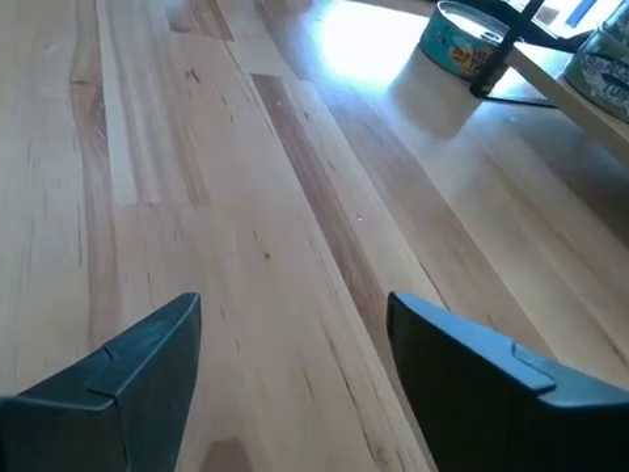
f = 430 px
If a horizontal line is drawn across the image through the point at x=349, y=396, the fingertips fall above it.
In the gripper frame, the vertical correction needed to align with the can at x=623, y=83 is 2.1 in up.
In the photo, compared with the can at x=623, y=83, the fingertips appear lower.
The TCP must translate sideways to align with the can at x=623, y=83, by 8.5 in right.
